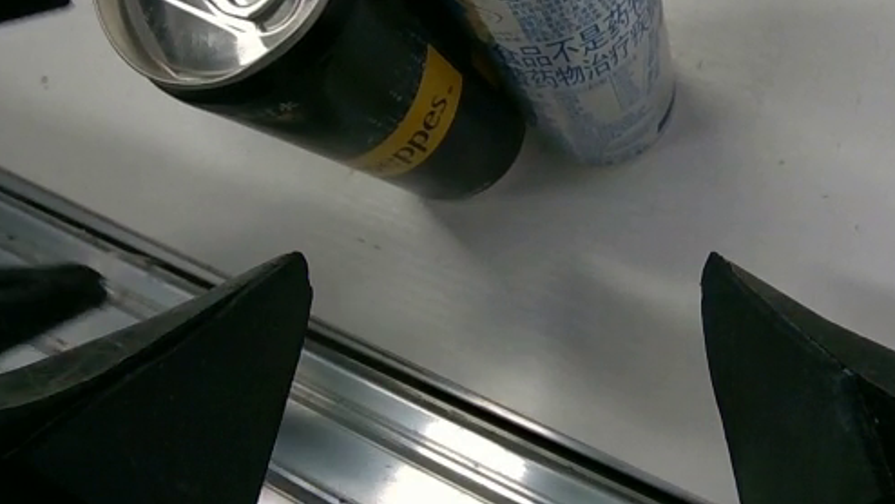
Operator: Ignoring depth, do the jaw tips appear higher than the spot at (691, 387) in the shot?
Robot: yes
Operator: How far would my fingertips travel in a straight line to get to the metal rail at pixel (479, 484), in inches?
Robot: 4.7
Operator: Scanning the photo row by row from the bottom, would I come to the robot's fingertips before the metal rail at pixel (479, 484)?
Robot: no
